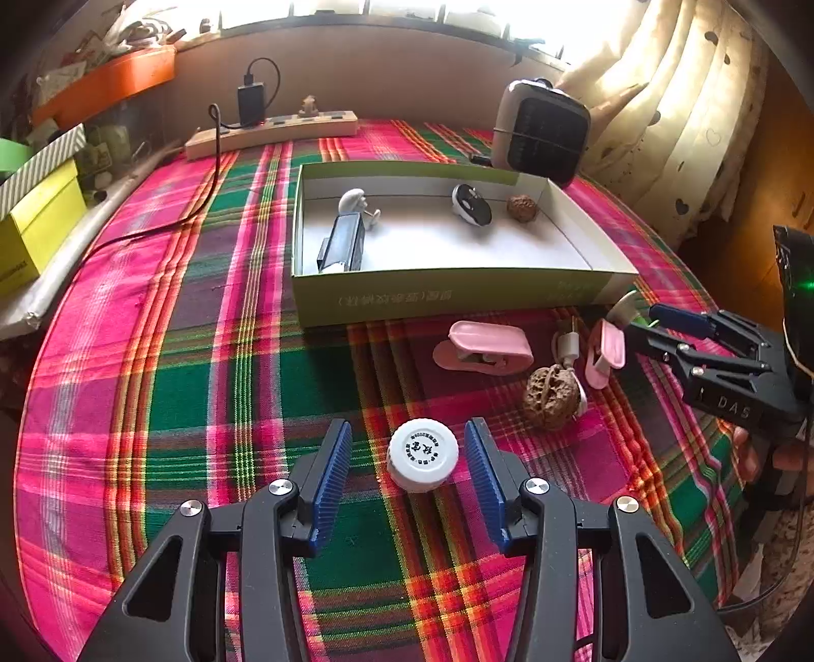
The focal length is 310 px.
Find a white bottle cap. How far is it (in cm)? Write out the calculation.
Pixel: (423, 454)
Edges: (388, 451), (458, 460)
Apparent span = √((458 - 388)² + (460 - 451)²) = 71 px
Actual span ≈ 2.7 cm
Distance from the camera = focal length · actual span / apparent span = 310 · 2.7 / 71 = 11.8 cm
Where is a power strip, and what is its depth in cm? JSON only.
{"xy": [275, 131], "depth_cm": 33.0}
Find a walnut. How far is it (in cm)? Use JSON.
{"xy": [552, 392], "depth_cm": 13.3}
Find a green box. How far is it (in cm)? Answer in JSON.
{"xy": [448, 298], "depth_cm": 16.7}
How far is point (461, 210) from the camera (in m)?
0.225
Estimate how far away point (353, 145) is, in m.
0.343
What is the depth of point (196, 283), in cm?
17.1
